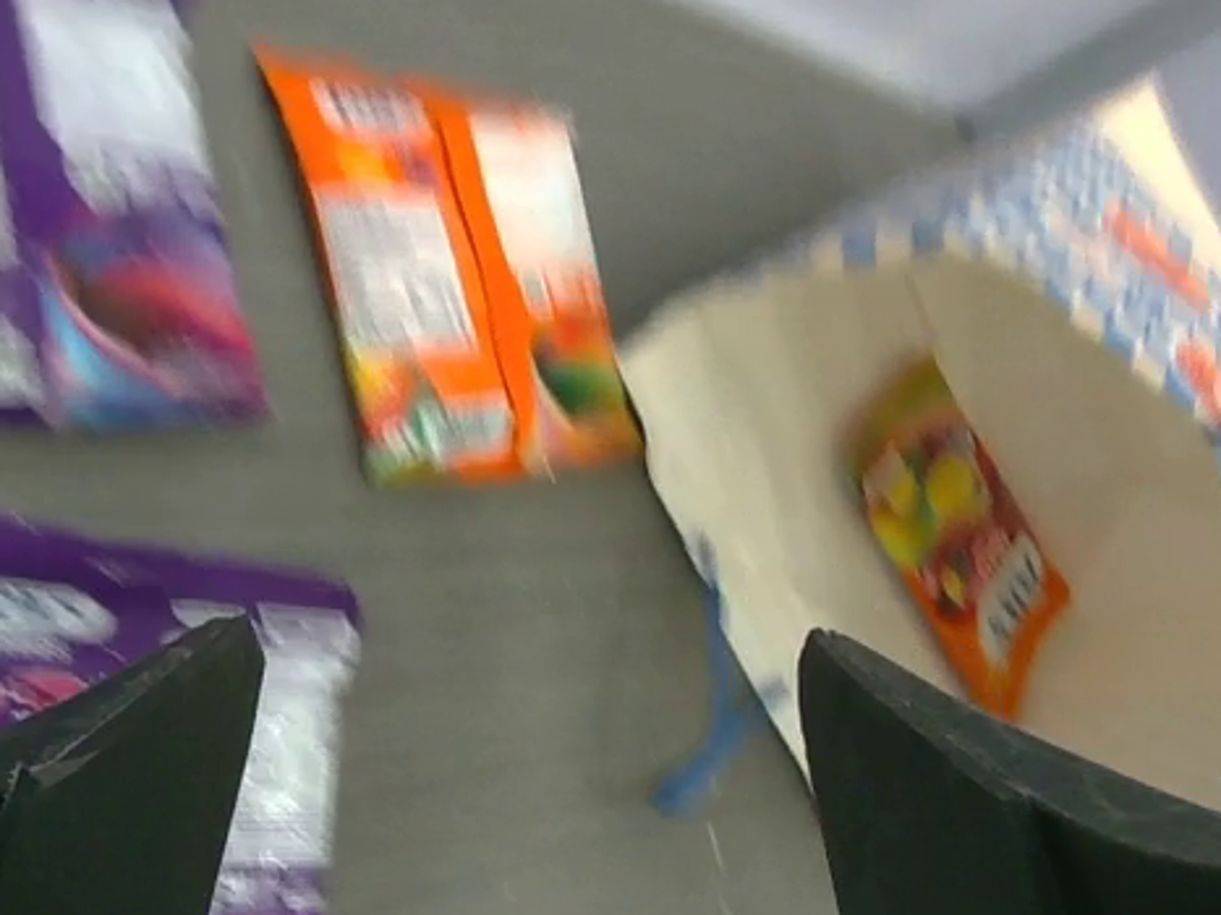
Pushing the orange packet near column 409, row 291 rightward: does that bring it nearer the image centre? Return JSON. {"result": "yes"}
Moving the purple SAVORIA packet near column 1, row 615 only sideways to close the gap with the orange packet near column 409, row 291, does it go right or left? Return JSON. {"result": "right"}
With 12 o'clock as straight ahead, which is closer to the direction of the paper bag near column 1065, row 275 for a viewer in front of the camera looking back at it: 3 o'clock or 9 o'clock? Return JSON. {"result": "9 o'clock"}
If the purple SAVORIA packet near column 1, row 615 and the orange-yellow packet near column 947, row 524 were packed in a box in reverse order from how the photo shows them, which side would the purple SAVORIA packet near column 1, row 615 be on, right or left? Return JSON. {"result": "right"}
Would the orange-yellow packet near column 947, row 524 need a longer hook than the purple SAVORIA packet near column 1, row 615 to pull it in to the camera? Return JSON. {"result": "yes"}
